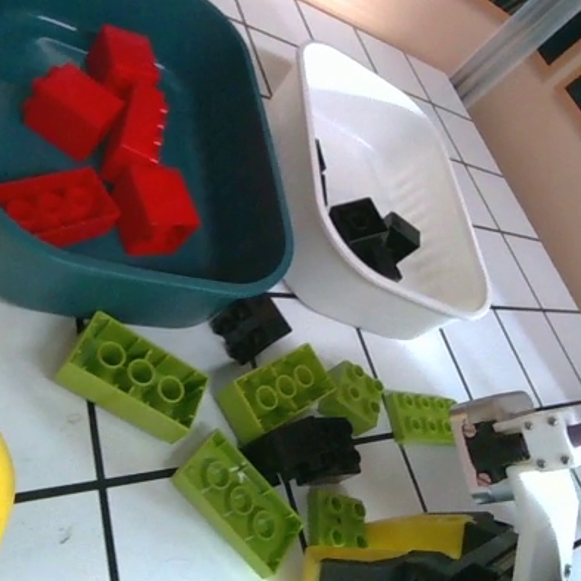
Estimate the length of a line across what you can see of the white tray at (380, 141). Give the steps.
True span ≈ 24.4 cm
Opposite edges: (309, 43), (407, 339)
Span in pixels = √((407 - 309)² + (339 - 43)²) = 312 px
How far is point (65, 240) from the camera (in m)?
0.290
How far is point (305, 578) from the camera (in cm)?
25.6
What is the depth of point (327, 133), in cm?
53.3
